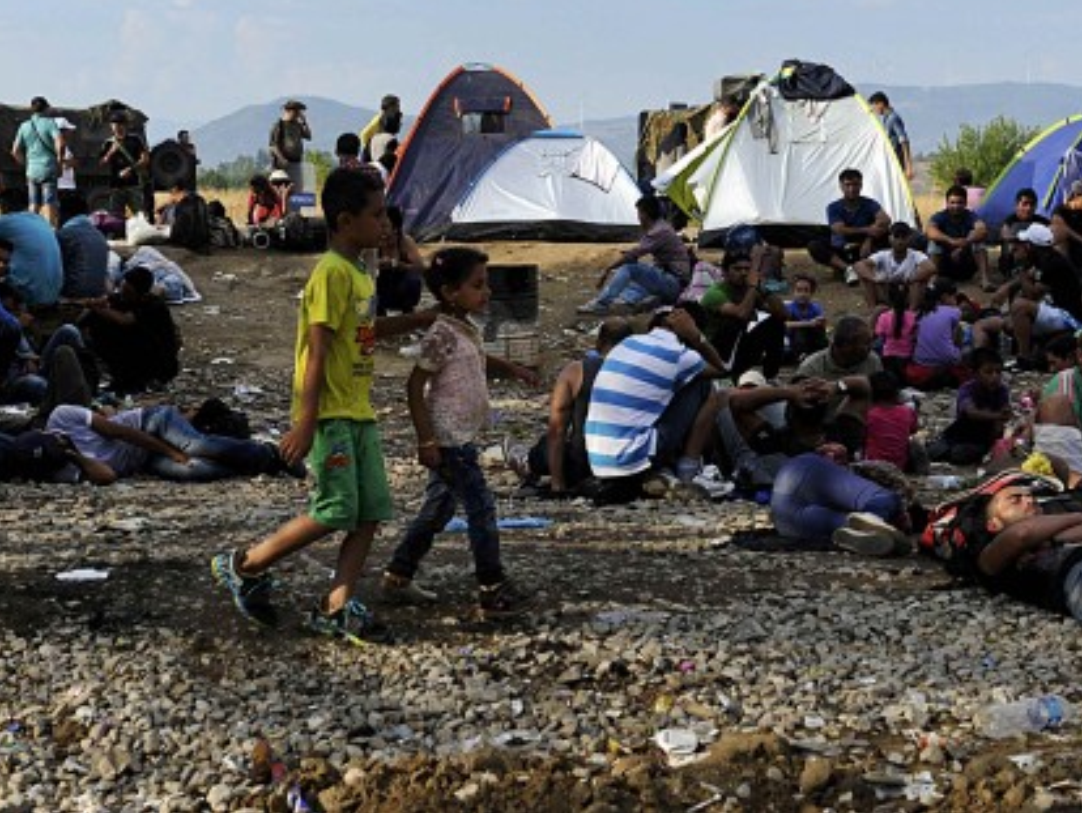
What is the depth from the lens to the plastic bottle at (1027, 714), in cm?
617.2
